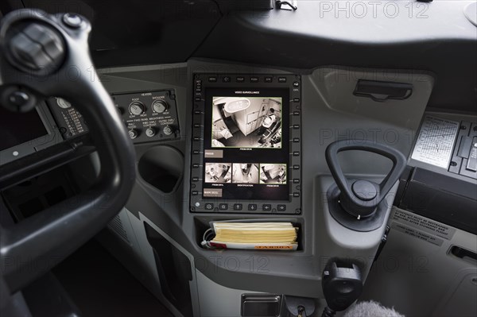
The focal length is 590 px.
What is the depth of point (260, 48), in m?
0.981
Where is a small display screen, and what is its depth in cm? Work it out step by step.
Pixel: (246, 144)
Edge pixels: (246, 89), (246, 199)
Span in the image = 199 - 89 = 110 px
Real span ~ 18.6 cm
Distance from the camera = focal length * real span / span in the image = 590 * 18.6 / 110 = 99.8 cm
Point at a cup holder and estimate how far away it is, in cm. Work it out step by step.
Pixel: (161, 168)
Edge pixels: (146, 152), (177, 183)
Span in the image = sqrt((177 - 146)**2 + (183 - 152)**2) = 44 px
Real span ~ 8.2 cm
Distance from the camera = focal length * real span / span in the image = 590 * 8.2 / 44 = 110.0 cm
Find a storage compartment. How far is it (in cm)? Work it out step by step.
Pixel: (250, 218)
Edge pixels: (195, 222), (304, 230)
Span in the image = sqrt((304 - 195)**2 + (230 - 222)**2) = 109 px
Real span ~ 18.5 cm
Distance from the camera = focal length * real span / span in the image = 590 * 18.5 / 109 = 100.1 cm
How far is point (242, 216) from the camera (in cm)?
98.4
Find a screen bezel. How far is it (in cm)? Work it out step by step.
Pixel: (199, 141)
Edge pixels: (239, 212), (246, 74)
Span in the image = sqrt((246 - 239)**2 + (212 - 74)**2) = 138 px
Real span ~ 23.5 cm
Distance from the camera = focal length * real span / span in the image = 590 * 23.5 / 138 = 100.5 cm
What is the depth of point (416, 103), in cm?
100.2
